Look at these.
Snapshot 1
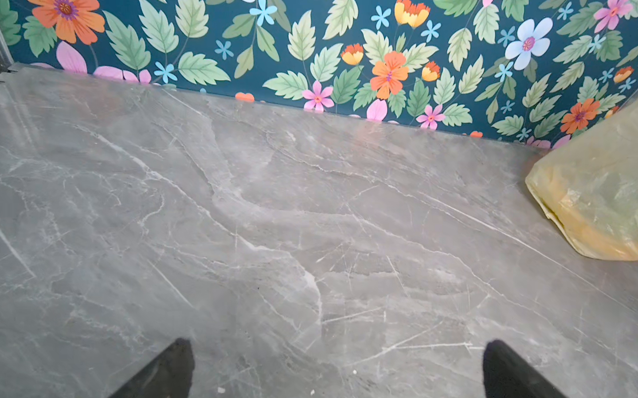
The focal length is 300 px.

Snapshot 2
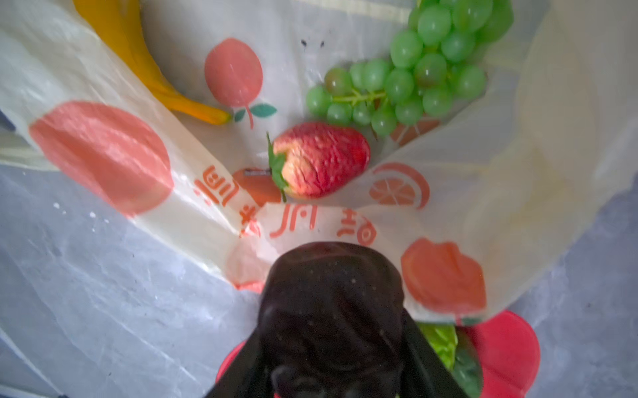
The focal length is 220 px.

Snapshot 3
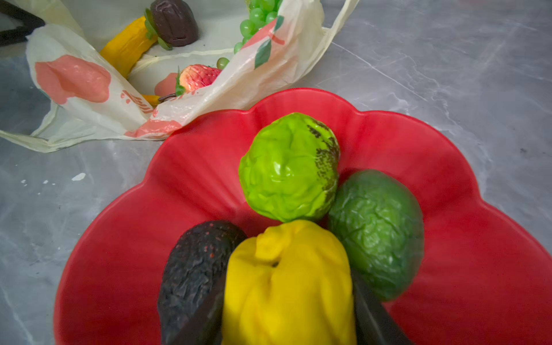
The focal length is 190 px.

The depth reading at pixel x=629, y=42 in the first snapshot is 21.1in.
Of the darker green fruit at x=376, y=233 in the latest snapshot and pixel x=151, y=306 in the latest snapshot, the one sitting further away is pixel x=151, y=306 in the latest snapshot.
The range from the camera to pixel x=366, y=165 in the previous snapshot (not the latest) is 6.6in.
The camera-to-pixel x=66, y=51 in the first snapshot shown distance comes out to 18.3in.
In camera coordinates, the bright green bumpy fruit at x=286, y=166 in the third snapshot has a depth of 4.0in.
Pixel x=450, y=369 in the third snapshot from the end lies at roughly 10.9in from the camera.
